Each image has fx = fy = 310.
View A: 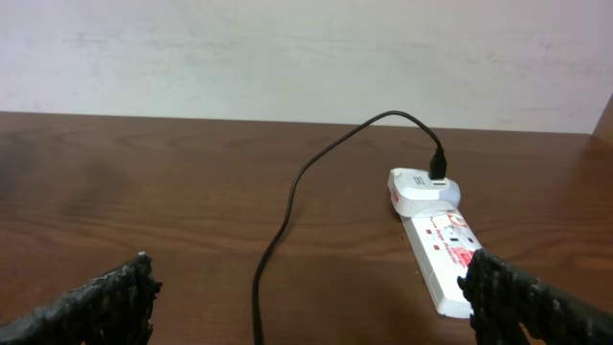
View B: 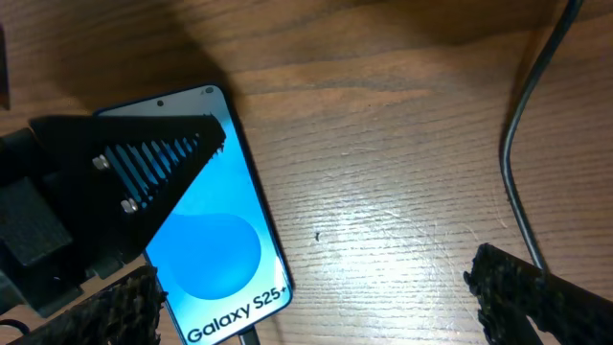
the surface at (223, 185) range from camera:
7.5 inches.
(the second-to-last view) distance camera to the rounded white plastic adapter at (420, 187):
13.0 inches.
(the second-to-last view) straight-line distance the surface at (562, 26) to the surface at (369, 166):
16.1 inches.
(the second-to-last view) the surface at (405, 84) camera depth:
22.6 inches.
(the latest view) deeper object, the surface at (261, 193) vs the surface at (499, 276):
The surface at (261, 193).
